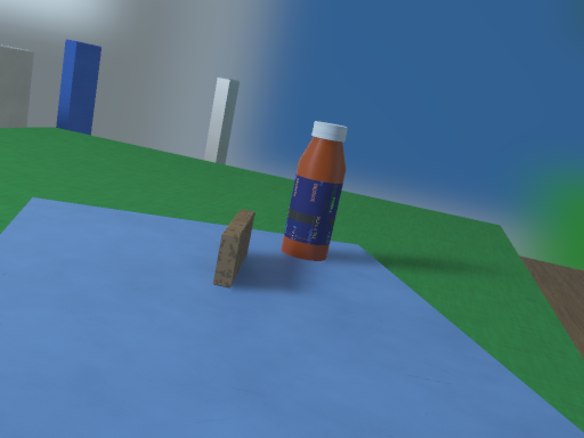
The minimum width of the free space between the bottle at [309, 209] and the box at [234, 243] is 4cm.
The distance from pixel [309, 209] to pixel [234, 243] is 14cm.
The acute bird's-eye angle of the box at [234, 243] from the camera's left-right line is 87 deg.
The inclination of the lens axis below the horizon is 11 deg.
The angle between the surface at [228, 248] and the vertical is 0 deg.
